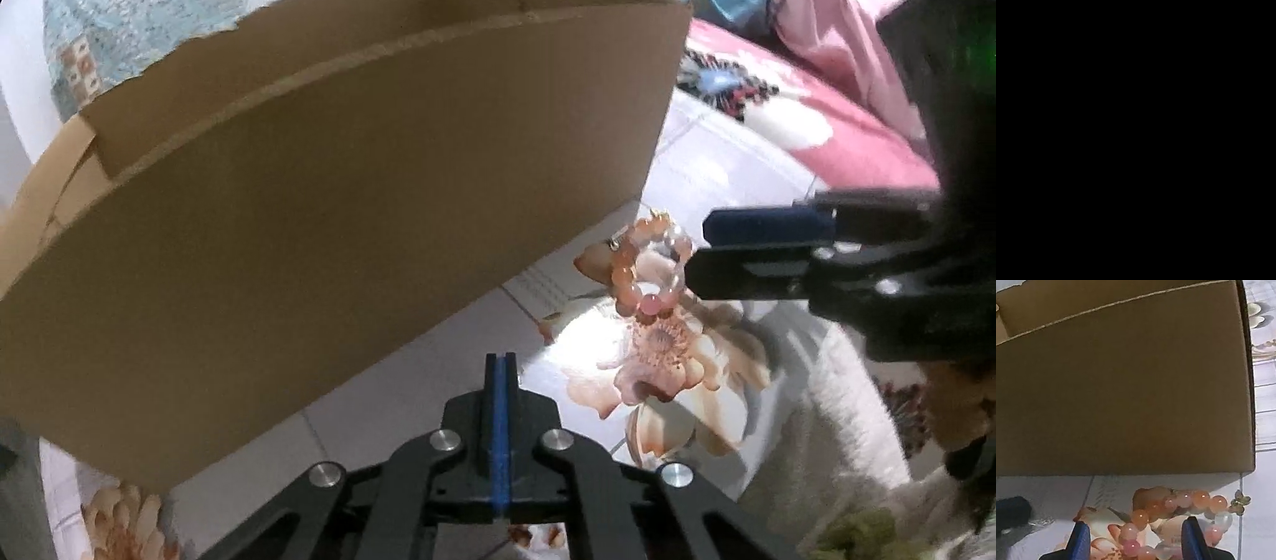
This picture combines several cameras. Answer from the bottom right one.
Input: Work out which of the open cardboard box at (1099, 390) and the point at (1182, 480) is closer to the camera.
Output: the open cardboard box at (1099, 390)
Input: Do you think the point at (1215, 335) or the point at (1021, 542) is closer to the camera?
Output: the point at (1215, 335)
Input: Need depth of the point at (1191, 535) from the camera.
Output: approximately 10.2 cm
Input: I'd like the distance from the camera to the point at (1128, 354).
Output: approximately 11.7 cm
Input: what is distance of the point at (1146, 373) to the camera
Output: approximately 12.3 cm
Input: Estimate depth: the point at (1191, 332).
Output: approximately 10.5 cm
